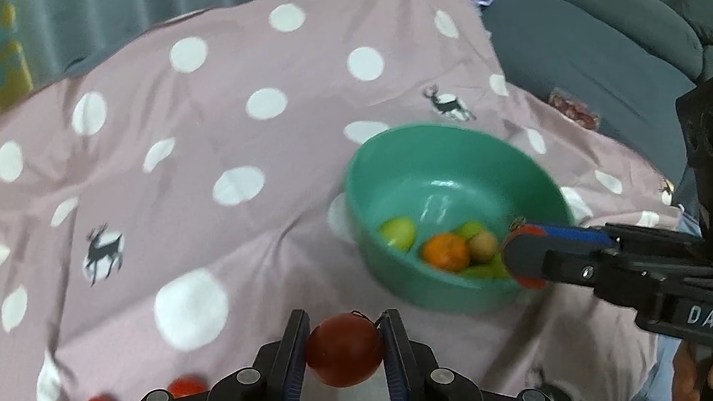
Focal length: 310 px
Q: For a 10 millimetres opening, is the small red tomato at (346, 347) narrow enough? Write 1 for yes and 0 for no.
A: 0
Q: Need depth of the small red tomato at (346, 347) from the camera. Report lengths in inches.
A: 3.9 inches
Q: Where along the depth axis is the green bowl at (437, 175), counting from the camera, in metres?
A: 0.335 metres
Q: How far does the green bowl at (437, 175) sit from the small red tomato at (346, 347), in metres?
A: 0.279 metres
